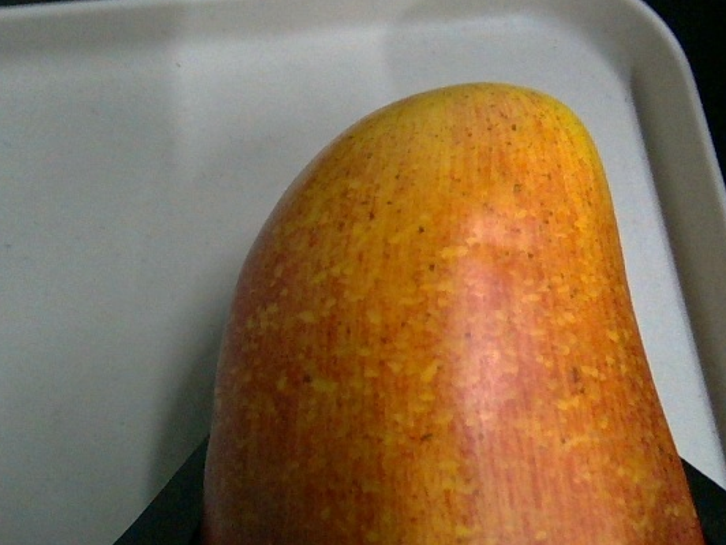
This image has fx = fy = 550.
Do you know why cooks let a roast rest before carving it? Resting helps the meat hold on to its juices so that less runs out when it's cut.
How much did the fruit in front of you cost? I can't tell its price from the photo.
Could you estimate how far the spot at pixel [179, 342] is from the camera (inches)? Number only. 4.6
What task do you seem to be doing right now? Picking or placing fruit
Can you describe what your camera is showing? A speckled orange, red and yellow fruit that looks like a mango is seen up close over a pale tray with raised edges, with dark areas around it.
